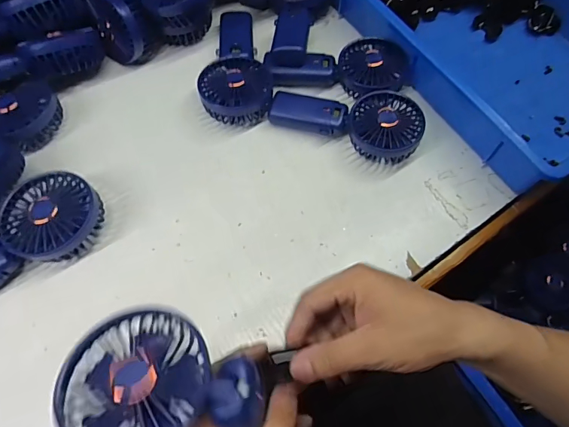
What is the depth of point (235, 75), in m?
0.521
